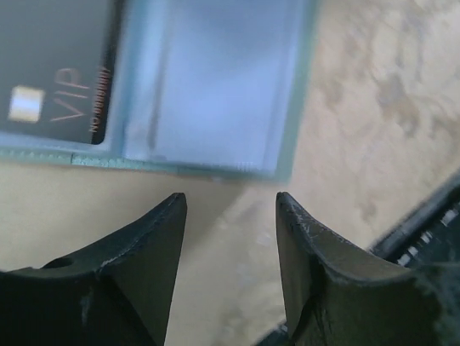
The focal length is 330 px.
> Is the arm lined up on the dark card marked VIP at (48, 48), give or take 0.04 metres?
nope
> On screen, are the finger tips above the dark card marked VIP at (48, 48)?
Nope.
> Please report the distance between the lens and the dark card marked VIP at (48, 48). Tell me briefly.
0.120 metres or so.
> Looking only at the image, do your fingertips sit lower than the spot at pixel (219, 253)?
Nope.
